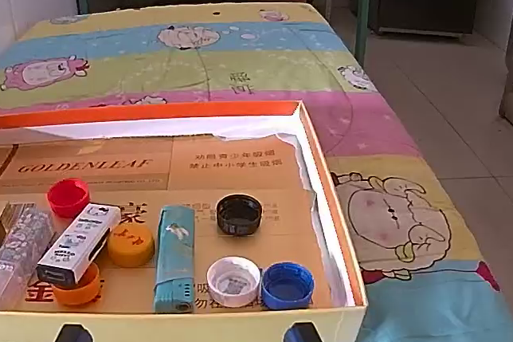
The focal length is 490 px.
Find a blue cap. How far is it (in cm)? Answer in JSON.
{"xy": [287, 286], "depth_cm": 27.9}
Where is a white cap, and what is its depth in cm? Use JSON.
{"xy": [233, 282], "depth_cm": 28.5}
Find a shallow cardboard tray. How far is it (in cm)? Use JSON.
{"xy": [110, 330], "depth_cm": 24.1}
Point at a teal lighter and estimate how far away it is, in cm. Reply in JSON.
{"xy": [175, 258], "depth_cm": 29.1}
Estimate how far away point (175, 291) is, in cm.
27.2
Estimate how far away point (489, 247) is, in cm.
101.9
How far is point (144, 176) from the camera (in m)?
0.377
